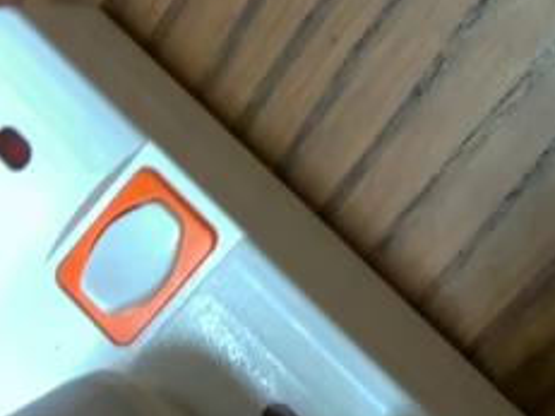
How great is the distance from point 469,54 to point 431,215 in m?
0.024

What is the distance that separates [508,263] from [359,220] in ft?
0.078

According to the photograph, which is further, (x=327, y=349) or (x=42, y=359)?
(x=42, y=359)

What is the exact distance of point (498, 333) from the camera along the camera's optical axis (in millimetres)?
110

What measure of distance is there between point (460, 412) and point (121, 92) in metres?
0.065

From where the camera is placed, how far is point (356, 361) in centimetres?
10.1

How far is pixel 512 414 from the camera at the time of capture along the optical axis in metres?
0.107

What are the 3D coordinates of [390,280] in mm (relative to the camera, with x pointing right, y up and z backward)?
(17, -11, -118)

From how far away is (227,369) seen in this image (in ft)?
0.347

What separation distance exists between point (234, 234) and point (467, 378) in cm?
3.9

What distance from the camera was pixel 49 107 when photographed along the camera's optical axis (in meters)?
0.115

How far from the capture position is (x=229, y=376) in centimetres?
10.6

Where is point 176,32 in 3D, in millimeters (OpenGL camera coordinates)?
(-15, 28, -128)

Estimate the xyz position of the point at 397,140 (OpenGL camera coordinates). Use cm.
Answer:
(1.8, 1.0, -11.3)

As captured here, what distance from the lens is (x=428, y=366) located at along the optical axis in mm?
105

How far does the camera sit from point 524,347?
4.29 inches

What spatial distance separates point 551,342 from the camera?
10.6cm

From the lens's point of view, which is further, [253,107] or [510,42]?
[253,107]

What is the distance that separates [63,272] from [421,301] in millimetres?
51

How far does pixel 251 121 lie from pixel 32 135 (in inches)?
1.23
